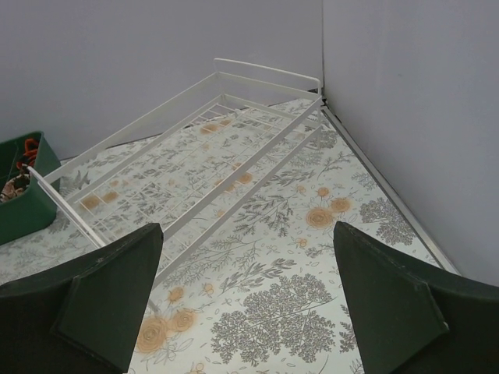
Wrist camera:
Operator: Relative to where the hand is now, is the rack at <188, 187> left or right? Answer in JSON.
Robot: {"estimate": "left"}
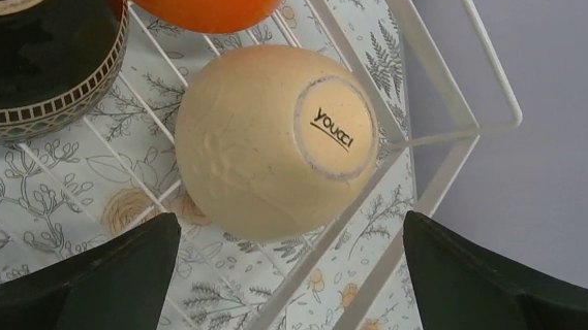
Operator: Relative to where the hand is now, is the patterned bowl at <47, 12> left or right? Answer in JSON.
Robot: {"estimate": "left"}
